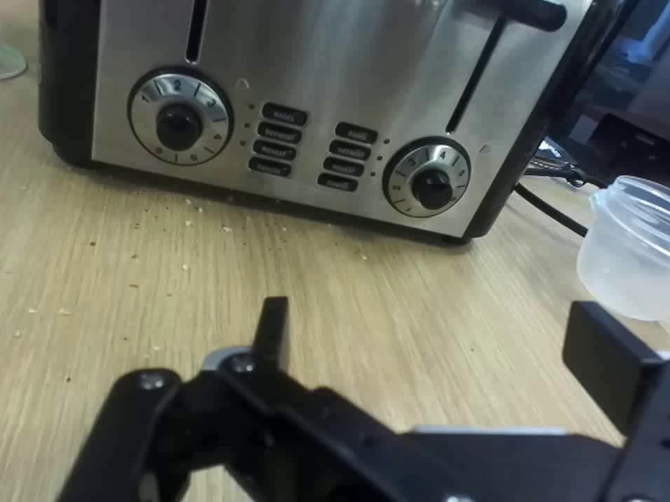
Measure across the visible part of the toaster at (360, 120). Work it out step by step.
True span ≈ 27.5 cm
Edge pixels: (40, 120), (549, 120)
Span in pixels = 549 − 40 = 509 px
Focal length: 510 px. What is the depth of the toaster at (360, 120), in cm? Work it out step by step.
Depth = focal length × true span ÷ span in pixels = 510 × 27.5 ÷ 509 = 27.6 cm
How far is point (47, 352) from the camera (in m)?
0.188
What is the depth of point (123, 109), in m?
0.257
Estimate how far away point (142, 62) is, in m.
0.244
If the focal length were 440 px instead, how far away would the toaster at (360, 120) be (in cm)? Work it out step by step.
Depth = focal length × true span ÷ span in pixels = 440 × 27.5 ÷ 509 = 23.8 cm
